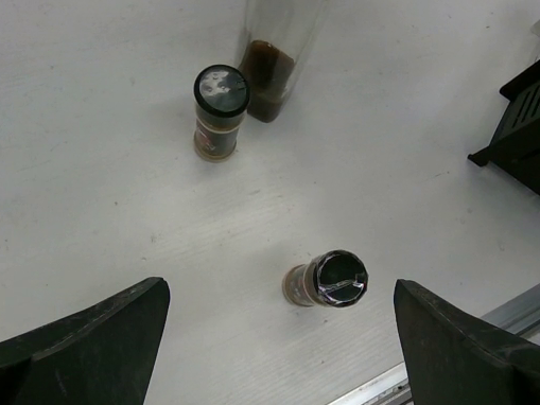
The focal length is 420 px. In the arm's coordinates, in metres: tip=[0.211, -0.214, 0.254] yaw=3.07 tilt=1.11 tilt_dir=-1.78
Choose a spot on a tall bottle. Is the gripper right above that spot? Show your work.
Tall bottle: pixel (284, 12)
Spot straight below the gripper: (219, 313)
Offset right in the picture ≈ 0.019 m
Offset up in the picture ≈ 0.184 m
Picture right, in the arm's axes = (cos(yaw), sin(yaw)) = (cos(3.07), sin(3.07)) = (-0.997, 0.072)
Picture up, in the arm's axes = (-sin(yaw), cos(yaw)) = (-0.072, -0.997)
Move = offset right · picture right + offset up · picture up = 0.019 · (-0.997, 0.072) + 0.184 · (-0.072, -0.997) = (-0.032, -0.182) m
Target = tip + move = (0.211, -0.214) + (-0.032, -0.182) = (0.179, -0.396) m
Distance to move = √((-0.032)² + (-0.182)²) = 0.185 m
Lined up (within 0.02 m)? 0.185 ≥ 0.02, so no
